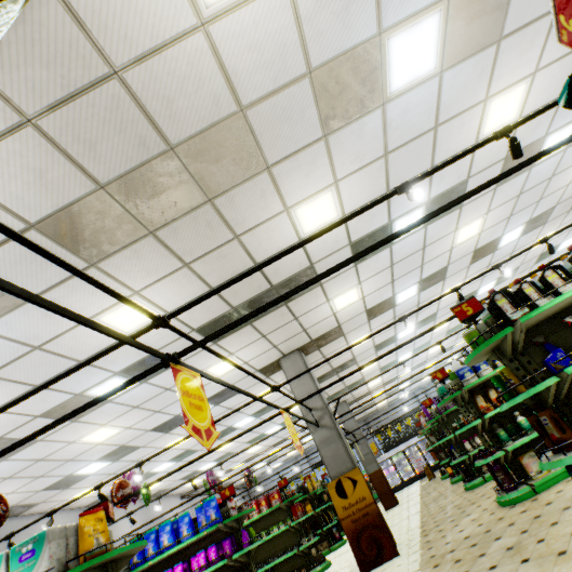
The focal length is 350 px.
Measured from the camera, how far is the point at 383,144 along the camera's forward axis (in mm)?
5086

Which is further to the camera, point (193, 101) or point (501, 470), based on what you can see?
point (501, 470)

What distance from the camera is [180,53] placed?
319 centimetres

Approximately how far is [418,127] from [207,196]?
3328 mm

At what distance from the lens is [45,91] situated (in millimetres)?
3047

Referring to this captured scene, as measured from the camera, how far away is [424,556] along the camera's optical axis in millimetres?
5843

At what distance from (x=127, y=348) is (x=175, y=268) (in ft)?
7.26

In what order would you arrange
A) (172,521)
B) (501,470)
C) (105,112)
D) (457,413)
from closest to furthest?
(105,112) → (501,470) → (172,521) → (457,413)

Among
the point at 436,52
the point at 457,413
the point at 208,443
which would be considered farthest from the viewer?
the point at 457,413

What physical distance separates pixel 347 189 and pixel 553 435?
13.4 feet

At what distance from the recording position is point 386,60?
404 centimetres

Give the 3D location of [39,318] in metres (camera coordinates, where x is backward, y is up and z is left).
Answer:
(-5.11, -0.46, 3.51)

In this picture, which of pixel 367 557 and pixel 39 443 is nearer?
pixel 367 557

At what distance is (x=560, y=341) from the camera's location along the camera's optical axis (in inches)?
149

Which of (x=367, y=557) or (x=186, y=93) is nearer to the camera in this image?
(x=186, y=93)

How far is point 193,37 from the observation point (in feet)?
10.3

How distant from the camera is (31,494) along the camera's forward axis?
10.3m

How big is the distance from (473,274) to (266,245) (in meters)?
8.42

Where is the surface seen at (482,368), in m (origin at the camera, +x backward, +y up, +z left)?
(-6.89, -1.65, -3.99)

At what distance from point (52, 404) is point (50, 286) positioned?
3.59m

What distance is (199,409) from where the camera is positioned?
3.26m

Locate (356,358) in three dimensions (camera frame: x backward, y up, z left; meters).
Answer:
(-13.15, -2.74, -2.70)

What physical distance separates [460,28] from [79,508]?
17.5 meters
